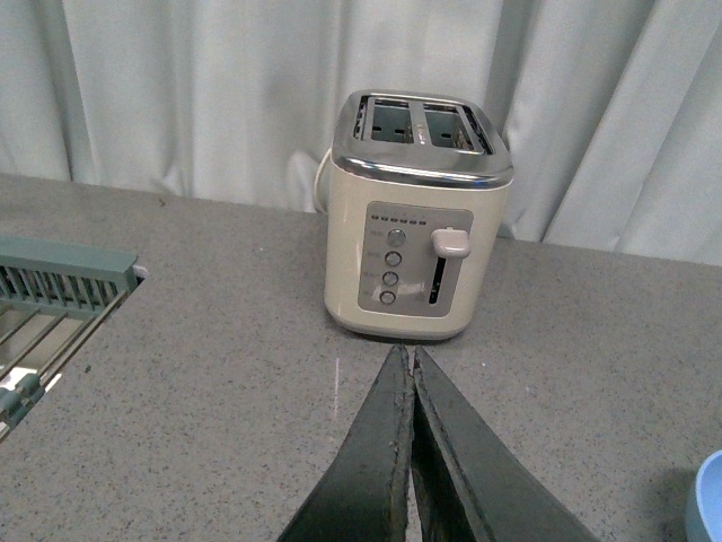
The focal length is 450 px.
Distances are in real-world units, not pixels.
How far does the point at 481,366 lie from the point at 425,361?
354mm

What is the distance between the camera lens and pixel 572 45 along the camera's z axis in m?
0.475

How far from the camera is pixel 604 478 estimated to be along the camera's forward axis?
0.338 m

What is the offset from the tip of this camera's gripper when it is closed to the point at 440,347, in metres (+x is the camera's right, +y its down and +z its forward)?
(0.068, 0.050, 0.341)

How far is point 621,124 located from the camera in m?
0.516

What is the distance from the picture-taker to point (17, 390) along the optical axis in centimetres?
37.8

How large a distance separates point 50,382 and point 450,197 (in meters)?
0.392

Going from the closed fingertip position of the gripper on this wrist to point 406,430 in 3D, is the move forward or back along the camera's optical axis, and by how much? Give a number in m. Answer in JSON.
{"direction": "back", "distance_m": 0.028}

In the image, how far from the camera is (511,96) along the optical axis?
1.725ft

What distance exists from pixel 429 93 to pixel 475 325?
277 millimetres

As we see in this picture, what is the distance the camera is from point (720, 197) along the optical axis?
0.565 meters

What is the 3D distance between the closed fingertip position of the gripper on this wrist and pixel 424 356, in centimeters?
0.7

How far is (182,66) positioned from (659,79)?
56.1 centimetres

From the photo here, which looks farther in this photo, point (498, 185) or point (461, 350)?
point (461, 350)

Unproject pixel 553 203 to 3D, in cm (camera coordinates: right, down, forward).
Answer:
(26.2, -10.0, 60.9)

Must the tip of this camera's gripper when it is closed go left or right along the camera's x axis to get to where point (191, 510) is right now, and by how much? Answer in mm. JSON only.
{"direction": "left", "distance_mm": 122}

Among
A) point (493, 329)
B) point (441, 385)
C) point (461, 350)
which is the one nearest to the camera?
point (441, 385)

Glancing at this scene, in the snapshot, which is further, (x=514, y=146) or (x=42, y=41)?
(x=42, y=41)

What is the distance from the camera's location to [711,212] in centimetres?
57.8

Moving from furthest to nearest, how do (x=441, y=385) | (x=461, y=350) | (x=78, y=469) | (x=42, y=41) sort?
(x=42, y=41), (x=461, y=350), (x=78, y=469), (x=441, y=385)

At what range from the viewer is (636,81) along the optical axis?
488mm

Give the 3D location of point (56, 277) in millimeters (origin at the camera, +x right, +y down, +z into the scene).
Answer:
(-361, -1, 531)

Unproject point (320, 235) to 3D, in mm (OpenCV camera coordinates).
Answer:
(-53, -57, 607)

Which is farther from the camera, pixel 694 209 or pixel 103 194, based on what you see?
pixel 103 194

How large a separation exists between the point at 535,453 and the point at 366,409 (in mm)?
328

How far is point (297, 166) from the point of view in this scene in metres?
0.628

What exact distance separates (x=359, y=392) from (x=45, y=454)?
0.237 meters
